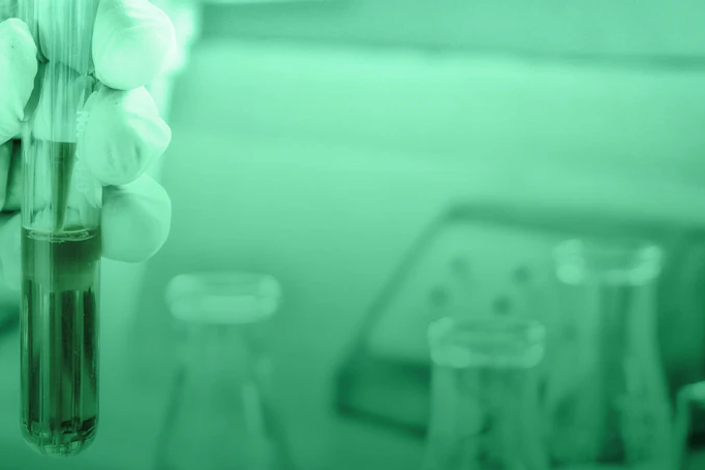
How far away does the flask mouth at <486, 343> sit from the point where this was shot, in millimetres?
The camera sees the flask mouth at <486, 343> at a depth of 472 mm.
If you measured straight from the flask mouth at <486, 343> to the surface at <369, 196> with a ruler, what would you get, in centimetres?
The real-world distance between the flask mouth at <486, 343> and the surface at <369, 196> is approximately 13.6 cm.
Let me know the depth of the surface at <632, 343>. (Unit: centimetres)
The estimated depth of the surface at <632, 343> from the camera is 53.6 cm.
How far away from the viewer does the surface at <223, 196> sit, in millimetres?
In camera coordinates, the surface at <223, 196> has a depth of 621 mm.
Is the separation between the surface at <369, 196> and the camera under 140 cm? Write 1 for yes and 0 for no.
1
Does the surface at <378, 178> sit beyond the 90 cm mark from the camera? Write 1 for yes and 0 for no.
0
